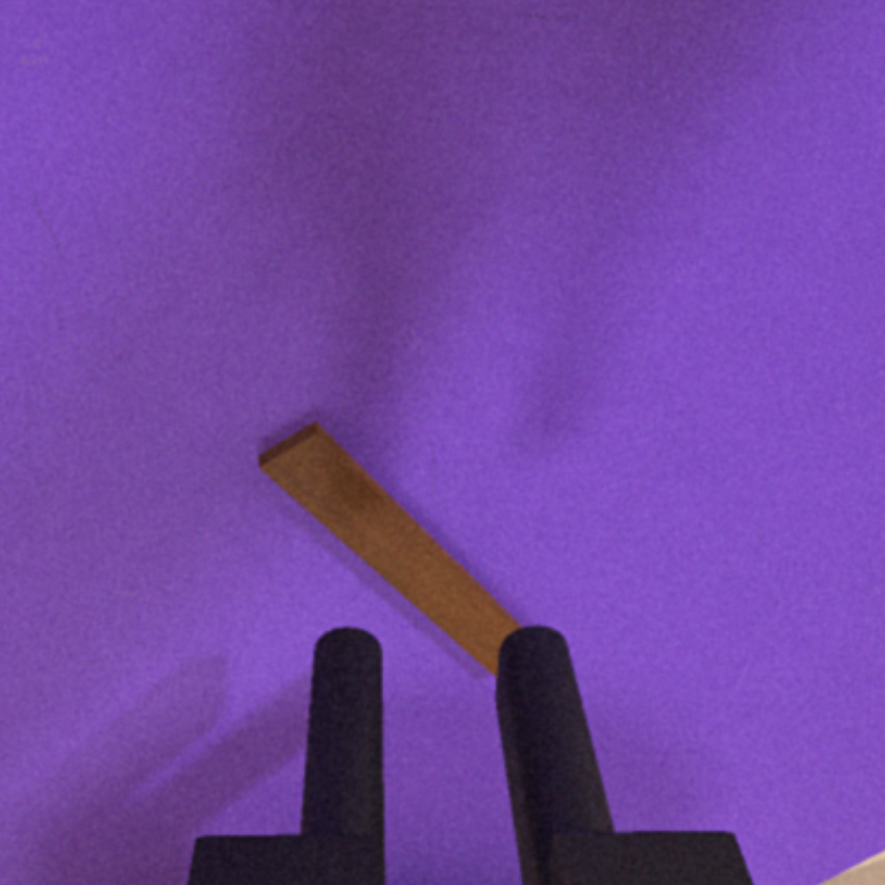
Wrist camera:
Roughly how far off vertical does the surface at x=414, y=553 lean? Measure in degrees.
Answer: 90
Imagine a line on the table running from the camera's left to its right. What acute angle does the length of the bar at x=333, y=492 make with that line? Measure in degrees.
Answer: 59
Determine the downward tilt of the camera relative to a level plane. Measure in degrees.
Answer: 46
